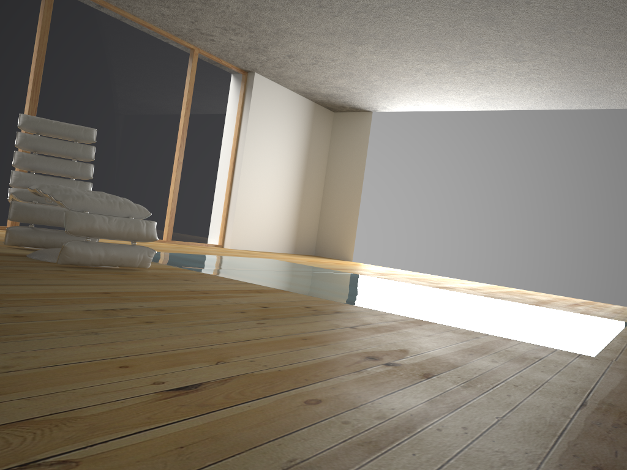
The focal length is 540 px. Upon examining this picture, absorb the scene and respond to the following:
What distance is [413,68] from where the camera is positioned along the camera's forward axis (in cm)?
638

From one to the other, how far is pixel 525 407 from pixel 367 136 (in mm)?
7678

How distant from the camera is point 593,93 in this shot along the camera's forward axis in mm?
6410

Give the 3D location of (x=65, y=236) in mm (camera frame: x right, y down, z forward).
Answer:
(-1659, 119, 3636)

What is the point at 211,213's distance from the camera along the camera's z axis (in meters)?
7.24

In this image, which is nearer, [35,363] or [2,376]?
[2,376]

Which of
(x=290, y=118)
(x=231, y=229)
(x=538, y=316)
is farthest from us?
(x=290, y=118)

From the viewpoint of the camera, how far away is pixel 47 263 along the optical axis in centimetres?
295

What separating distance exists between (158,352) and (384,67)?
18.7 ft

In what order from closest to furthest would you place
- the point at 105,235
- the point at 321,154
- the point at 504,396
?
the point at 504,396
the point at 105,235
the point at 321,154

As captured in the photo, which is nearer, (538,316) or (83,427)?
(83,427)

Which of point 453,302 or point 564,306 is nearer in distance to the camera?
point 453,302

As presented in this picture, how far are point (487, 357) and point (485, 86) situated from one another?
541 centimetres

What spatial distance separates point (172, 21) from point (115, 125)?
1.30 m

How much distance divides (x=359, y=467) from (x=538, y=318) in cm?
314

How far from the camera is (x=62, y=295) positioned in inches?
79.9

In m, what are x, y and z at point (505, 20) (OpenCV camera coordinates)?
(1.69, -1.75, 4.78)

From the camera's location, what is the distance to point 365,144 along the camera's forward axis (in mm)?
8809

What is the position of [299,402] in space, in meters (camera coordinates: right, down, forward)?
(-0.03, 0.39, 1.14)

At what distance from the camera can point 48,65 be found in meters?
5.22

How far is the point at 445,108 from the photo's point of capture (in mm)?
7977

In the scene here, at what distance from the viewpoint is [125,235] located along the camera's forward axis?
3093 mm

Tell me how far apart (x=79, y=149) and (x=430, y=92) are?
183 inches
